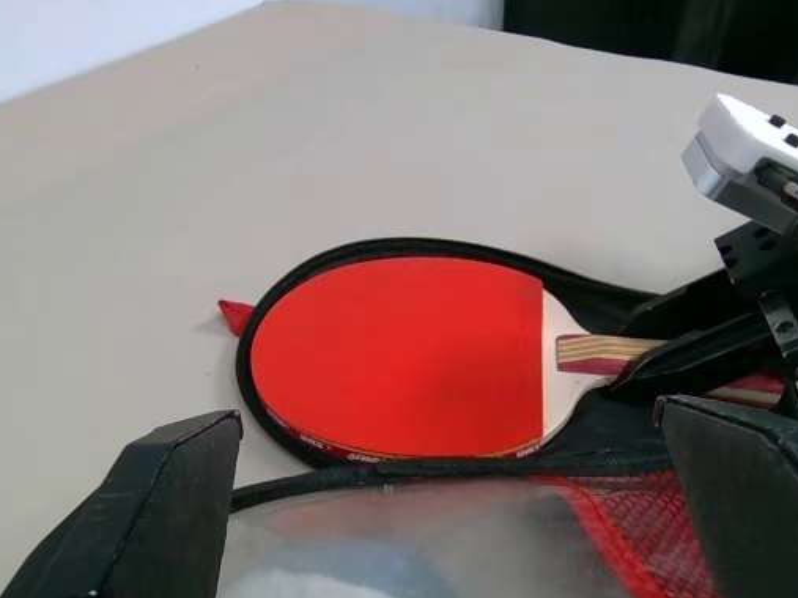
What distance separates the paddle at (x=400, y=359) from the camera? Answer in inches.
12 in

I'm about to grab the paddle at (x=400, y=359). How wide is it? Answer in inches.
7 in

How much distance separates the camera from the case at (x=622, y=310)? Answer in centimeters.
32 cm

